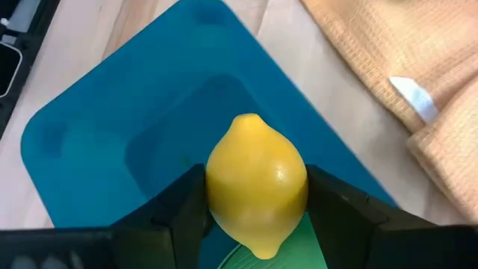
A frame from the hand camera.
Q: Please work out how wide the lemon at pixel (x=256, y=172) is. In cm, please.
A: about 4.3 cm
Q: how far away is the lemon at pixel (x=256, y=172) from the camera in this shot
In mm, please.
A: about 87 mm
